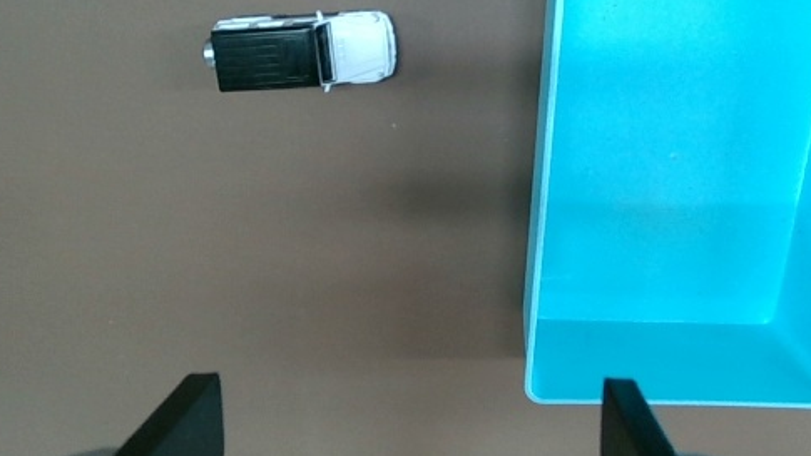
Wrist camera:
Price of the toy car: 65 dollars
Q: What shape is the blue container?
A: rectangular, with rounded corners
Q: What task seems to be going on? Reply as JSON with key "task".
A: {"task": "picking up a toy car and placing it in a container"}
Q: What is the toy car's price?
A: 65 dollars
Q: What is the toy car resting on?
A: a brown surface
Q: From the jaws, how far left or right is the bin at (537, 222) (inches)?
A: right 2.6
